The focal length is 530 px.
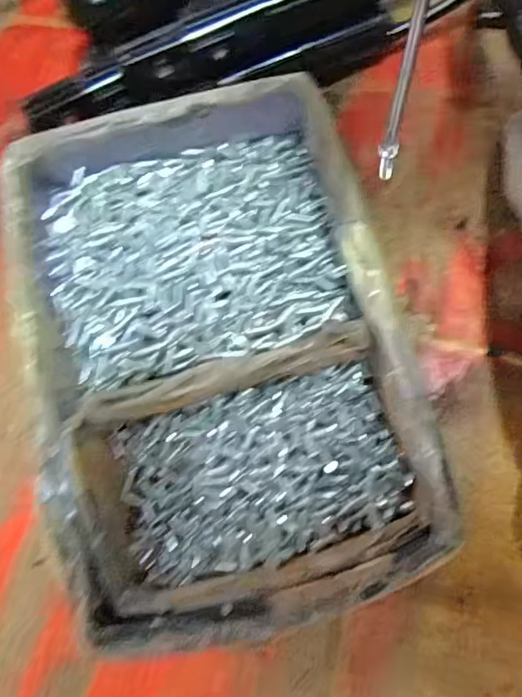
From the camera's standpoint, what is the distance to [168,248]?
0.291 meters

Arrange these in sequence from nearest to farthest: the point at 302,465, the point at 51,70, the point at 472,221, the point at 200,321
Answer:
the point at 302,465, the point at 200,321, the point at 472,221, the point at 51,70

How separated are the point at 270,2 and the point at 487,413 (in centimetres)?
26.5

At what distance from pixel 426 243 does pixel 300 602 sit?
21.4cm

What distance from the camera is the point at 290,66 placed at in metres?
0.338

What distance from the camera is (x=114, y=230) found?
290mm

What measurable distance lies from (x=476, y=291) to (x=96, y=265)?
214mm

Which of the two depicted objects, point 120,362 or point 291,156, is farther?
point 291,156

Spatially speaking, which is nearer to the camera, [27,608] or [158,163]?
[27,608]

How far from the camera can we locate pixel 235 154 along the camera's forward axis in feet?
0.997

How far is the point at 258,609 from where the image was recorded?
0.212m

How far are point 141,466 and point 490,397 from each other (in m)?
0.191

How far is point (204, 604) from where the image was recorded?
0.716 ft

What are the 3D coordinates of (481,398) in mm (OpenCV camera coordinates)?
(123, 28, 286)

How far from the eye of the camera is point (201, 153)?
30.4 cm

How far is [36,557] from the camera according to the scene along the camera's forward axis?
0.279 metres

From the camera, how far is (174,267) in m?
0.290

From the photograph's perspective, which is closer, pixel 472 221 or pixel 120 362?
pixel 120 362

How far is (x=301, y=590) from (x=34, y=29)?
40.6cm

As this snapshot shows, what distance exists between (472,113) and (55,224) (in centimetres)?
26.9

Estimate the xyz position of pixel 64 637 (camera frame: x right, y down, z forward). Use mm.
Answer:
(-97, 143, 265)

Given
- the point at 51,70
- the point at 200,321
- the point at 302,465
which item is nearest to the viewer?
the point at 302,465

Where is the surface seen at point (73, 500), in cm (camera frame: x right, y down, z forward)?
(-8.1, 6.6, 23.3)
